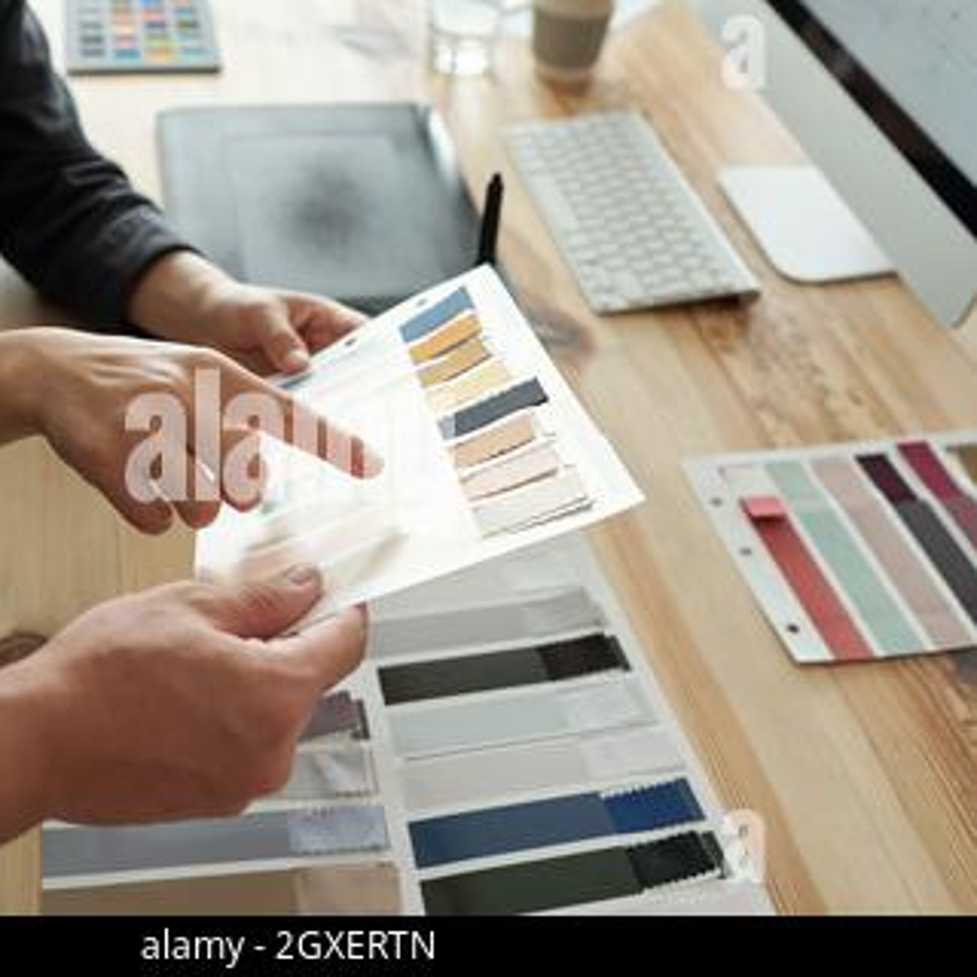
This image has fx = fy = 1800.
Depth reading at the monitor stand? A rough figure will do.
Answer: Somewhere near 1.4 meters.
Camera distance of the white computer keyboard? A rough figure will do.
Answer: I'd say 1.4 meters.
